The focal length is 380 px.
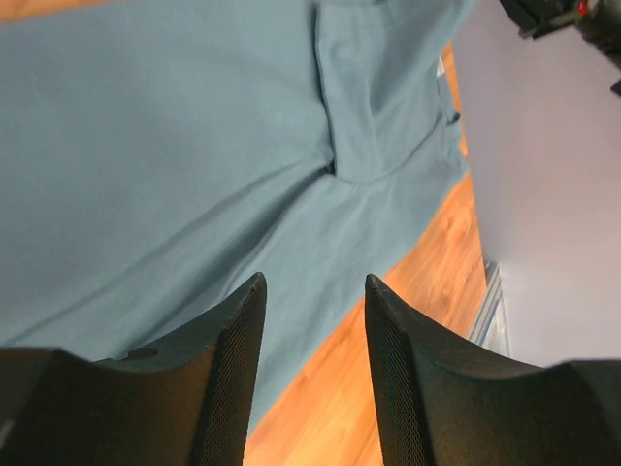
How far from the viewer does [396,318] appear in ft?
0.335

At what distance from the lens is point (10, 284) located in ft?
0.482

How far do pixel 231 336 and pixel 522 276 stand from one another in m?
0.725

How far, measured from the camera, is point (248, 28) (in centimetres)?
22.6

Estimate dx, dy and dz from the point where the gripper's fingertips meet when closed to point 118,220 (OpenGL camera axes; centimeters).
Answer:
(-9.2, 2.7, -2.8)

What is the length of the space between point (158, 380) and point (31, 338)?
142mm

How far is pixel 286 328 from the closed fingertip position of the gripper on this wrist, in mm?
131

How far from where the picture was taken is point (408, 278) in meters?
0.427

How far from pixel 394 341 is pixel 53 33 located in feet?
0.571

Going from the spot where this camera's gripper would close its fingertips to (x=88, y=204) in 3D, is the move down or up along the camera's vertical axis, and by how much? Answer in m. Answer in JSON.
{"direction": "up", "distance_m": 0.034}

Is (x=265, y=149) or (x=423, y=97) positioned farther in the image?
(x=423, y=97)

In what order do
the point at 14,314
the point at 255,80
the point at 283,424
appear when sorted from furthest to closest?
the point at 283,424, the point at 255,80, the point at 14,314

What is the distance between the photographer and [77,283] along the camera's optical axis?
16.5 centimetres

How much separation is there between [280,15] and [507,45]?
14.70 inches

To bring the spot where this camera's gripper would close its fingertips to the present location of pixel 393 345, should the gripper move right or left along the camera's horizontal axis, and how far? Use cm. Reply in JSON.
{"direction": "right", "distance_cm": 2.1}

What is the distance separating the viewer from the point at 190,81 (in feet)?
0.652

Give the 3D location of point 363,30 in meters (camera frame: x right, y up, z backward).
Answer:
(0.039, 0.173, -0.318)

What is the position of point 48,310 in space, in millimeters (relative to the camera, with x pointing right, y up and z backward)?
(-113, -31, -157)

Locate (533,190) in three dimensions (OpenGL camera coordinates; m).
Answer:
(0.335, 0.070, -0.582)

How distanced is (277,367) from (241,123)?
164 millimetres

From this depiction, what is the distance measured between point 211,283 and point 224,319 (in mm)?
126

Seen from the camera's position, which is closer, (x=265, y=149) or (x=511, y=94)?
(x=265, y=149)

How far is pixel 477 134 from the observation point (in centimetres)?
57.4

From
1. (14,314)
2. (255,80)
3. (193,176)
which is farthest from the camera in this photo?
(255,80)

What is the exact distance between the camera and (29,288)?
0.152 metres

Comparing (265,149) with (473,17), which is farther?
(473,17)

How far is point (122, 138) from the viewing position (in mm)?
175
